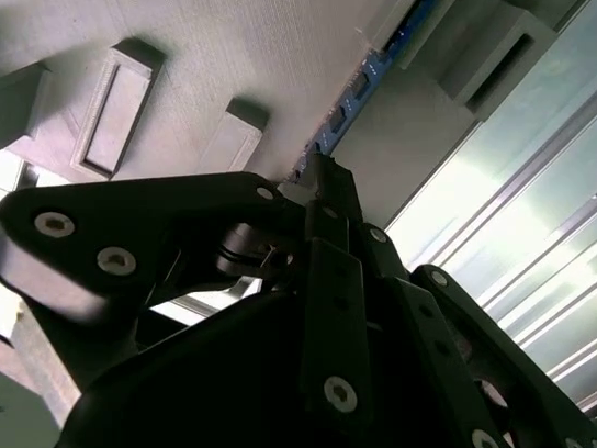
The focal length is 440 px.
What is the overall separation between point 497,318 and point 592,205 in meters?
0.08

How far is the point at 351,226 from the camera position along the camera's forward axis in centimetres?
13.1

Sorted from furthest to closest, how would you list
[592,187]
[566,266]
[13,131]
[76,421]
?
[566,266] → [592,187] → [13,131] → [76,421]

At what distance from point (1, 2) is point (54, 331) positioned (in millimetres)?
151

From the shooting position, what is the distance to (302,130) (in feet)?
0.60

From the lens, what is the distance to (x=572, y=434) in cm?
8.7

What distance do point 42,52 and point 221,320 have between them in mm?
150

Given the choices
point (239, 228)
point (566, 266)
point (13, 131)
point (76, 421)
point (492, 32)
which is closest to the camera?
point (76, 421)

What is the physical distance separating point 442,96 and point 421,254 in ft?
0.28

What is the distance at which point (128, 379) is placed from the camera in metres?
0.06

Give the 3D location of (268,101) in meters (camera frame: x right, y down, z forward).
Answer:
(-0.012, -0.050, 0.177)

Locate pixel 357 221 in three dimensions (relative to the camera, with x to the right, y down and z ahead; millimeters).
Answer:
(18, -1, 135)

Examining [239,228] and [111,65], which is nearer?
[239,228]

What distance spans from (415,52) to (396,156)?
2.23 inches

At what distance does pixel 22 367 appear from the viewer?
0.263ft

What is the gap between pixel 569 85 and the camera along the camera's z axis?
176mm

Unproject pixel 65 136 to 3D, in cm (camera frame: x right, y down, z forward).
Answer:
(-10.3, -3.8, 18.8)

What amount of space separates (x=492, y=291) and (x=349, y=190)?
135mm

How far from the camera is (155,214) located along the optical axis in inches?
3.57

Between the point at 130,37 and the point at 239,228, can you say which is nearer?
the point at 239,228

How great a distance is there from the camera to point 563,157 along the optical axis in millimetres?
194

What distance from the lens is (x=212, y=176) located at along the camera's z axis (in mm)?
114

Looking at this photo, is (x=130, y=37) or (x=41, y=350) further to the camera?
(x=130, y=37)
